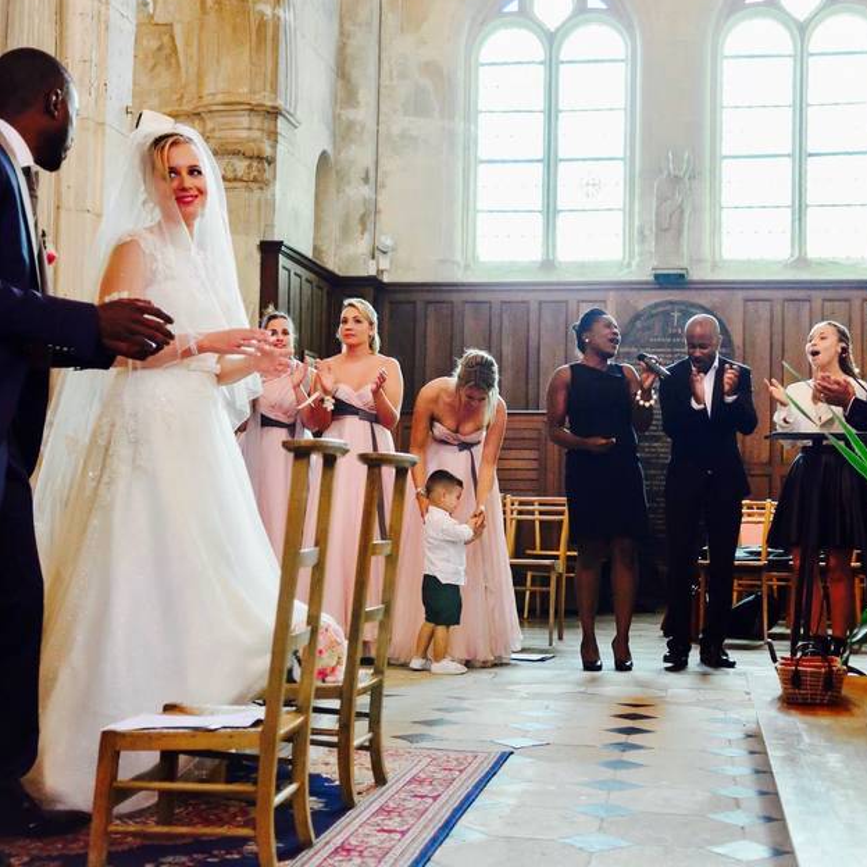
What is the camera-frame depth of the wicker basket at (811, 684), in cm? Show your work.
Edges: (776, 674), (846, 674)
Actual span across the line of sight ≈ 24.7 cm
Span in pixels = 846 − 776 = 70 px
Focal length ≈ 1310 px
Distance = focal length × actual span / span in pixels = 1310 × 24.7 / 70 = 462.2 cm
